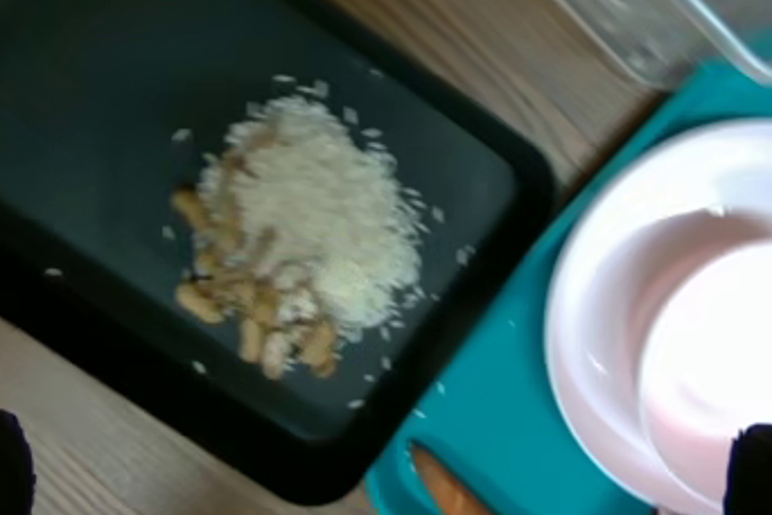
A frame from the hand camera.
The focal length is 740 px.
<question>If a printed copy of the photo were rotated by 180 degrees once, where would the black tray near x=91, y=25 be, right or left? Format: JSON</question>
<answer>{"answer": "right"}</answer>
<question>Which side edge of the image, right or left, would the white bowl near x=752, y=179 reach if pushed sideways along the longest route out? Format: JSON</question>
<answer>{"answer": "left"}</answer>
